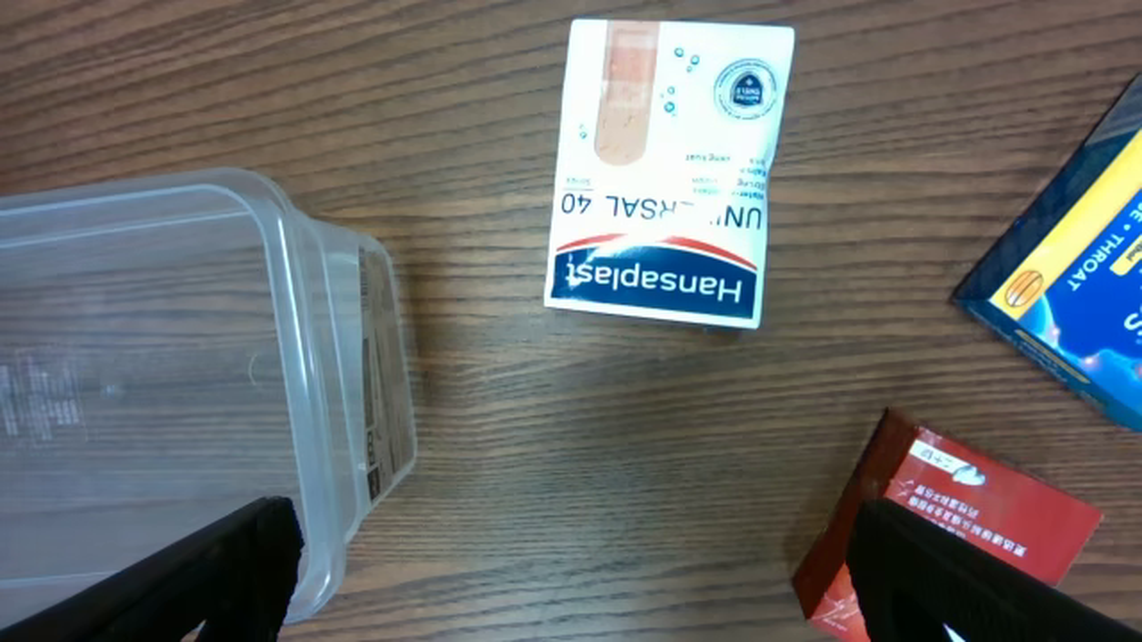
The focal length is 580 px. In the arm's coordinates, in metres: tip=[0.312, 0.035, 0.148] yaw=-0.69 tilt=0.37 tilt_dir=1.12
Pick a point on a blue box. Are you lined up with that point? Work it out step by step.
Blue box: pixel (1053, 288)
Spot straight below the gripper: (600, 373)
Offset right in the image ~ 0.160 m
Offset up in the image ~ 0.039 m
Image right, in the arm's axes = (cos(yaw), sin(yaw)) = (cos(-0.69), sin(-0.69)) = (0.771, -0.637)
Image up, in the arm's axes = (-sin(yaw), cos(yaw)) = (0.637, 0.771)
Move = offset right * image right + offset up * image up = 0.160 * (0.771, -0.637) + 0.039 * (0.637, 0.771) = (0.148, -0.072) m
Goal = tip + move = (0.312, 0.035) + (0.148, -0.072) = (0.460, -0.037) m
Length of the move = sqrt(0.148**2 + (-0.072)**2) = 0.165 m
Lined up (within 0.02 m)? 0.165 >= 0.02, so no
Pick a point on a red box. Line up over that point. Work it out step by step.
Red box: pixel (982, 500)
Spot straight below the gripper: (600, 373)
Offset right in the image ~ 0.141 m
Offset up in the image ~ -0.038 m
Image right, in the arm's axes = (cos(yaw), sin(yaw)) = (cos(-0.69), sin(-0.69)) = (0.771, -0.637)
Image up, in the arm's axes = (-sin(yaw), cos(yaw)) = (0.637, 0.771)
Move = offset right * image right + offset up * image up = 0.141 * (0.771, -0.637) + (-0.038) * (0.637, 0.771) = (0.085, -0.119) m
Goal = tip + move = (0.312, 0.035) + (0.085, -0.119) = (0.397, -0.084) m
Length of the move = sqrt(0.085**2 + (-0.119)**2) = 0.146 m
Lined up before the move (within 0.02 m)? 0.146 >= 0.02, so no
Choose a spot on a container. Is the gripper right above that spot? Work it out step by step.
Container: pixel (204, 373)
Spot straight below the gripper: (600, 373)
Offset right in the image ~ -0.189 m
Offset up in the image ~ -0.005 m
Image right, in the arm's axes = (cos(yaw), sin(yaw)) = (cos(-0.69), sin(-0.69)) = (0.771, -0.637)
Image up, in the arm's axes = (-sin(yaw), cos(yaw)) = (0.637, 0.771)
Move = offset right * image right + offset up * image up = -0.189 * (0.771, -0.637) + (-0.005) * (0.637, 0.771) = (-0.149, 0.117) m
Goal = tip + move = (0.312, 0.035) + (-0.149, 0.117) = (0.163, 0.152) m
Length of the move = sqrt((-0.149)**2 + 0.117**2) = 0.189 m
Lined up (within 0.02 m)? 0.189 >= 0.02, so no
